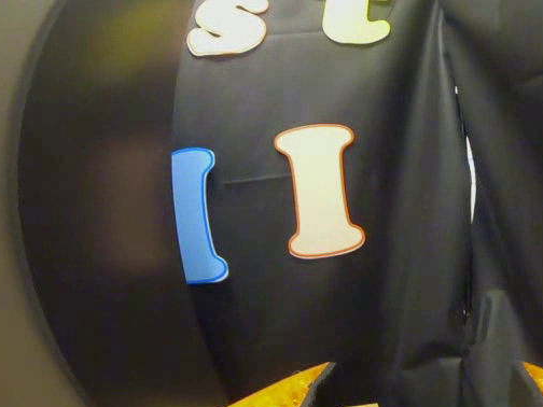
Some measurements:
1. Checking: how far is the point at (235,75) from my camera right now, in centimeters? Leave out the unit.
77.3
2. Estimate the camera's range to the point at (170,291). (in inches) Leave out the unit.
20.4
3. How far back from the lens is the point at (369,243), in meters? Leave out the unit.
0.743
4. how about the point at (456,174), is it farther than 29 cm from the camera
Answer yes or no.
Yes
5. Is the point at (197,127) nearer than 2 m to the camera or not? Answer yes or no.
Yes
